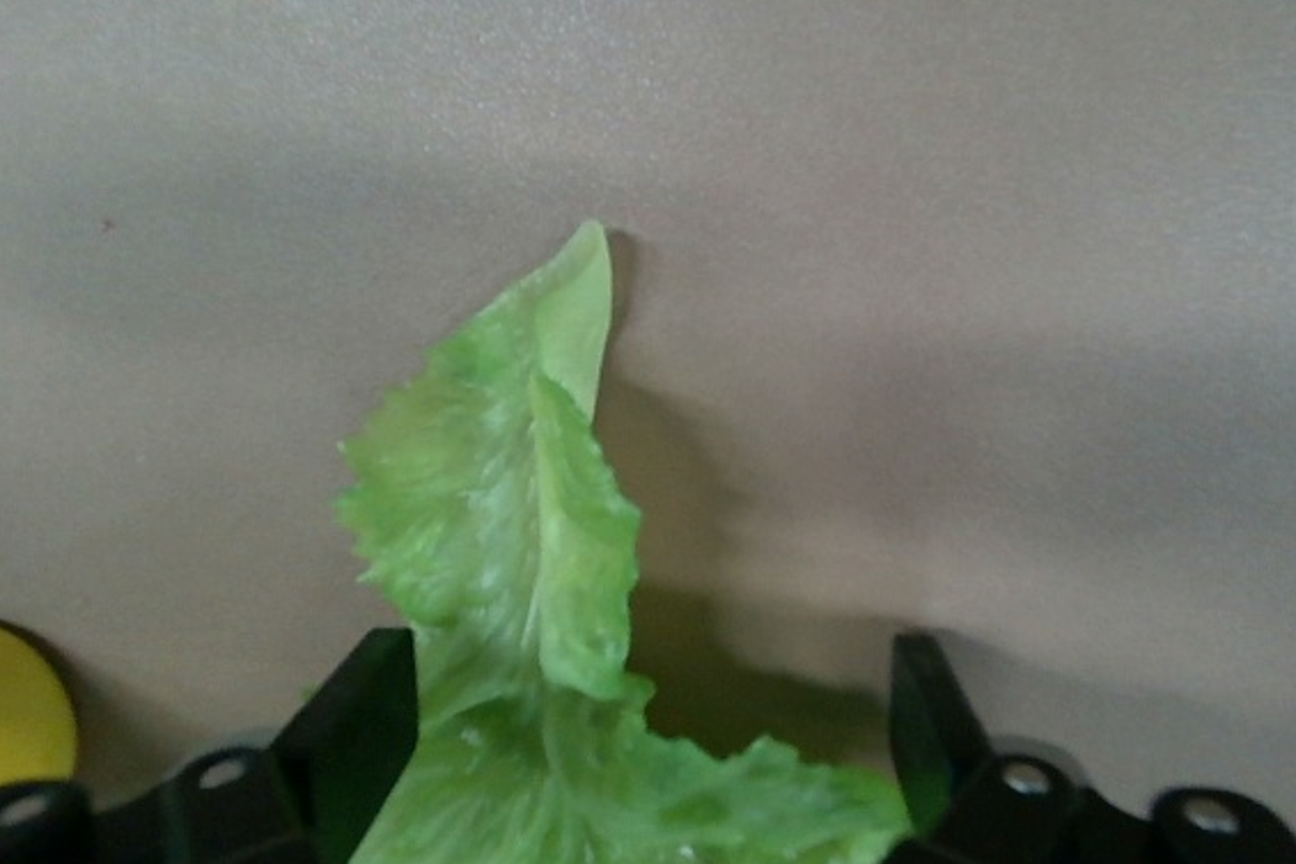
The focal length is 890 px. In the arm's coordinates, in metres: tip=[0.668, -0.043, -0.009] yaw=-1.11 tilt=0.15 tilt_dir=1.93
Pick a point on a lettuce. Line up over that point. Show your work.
Lettuce: at (487, 512)
Spot straight below the gripper: (660, 661)
Error right in the picture: about -0.023 m
Error up in the picture: about 0.034 m
Picture right, in the arm's axes = (cos(yaw), sin(yaw)) = (cos(-1.11), sin(-1.11)) = (0.445, -0.896)
Picture up, in the arm's axes = (-sin(yaw), cos(yaw)) = (0.896, 0.445)
Move = error right * picture right + error up * picture up = -0.023 * (0.445, -0.896) + 0.034 * (0.896, 0.445) = (0.020, 0.036) m
Goal = tip + move = (0.668, -0.043) + (0.020, 0.036) = (0.688, -0.007) m
Length of the move = sqrt(0.020^2 + 0.036^2) = 0.041 m
Already lined up (within 0.02 m)? 0.041 >= 0.02, so no
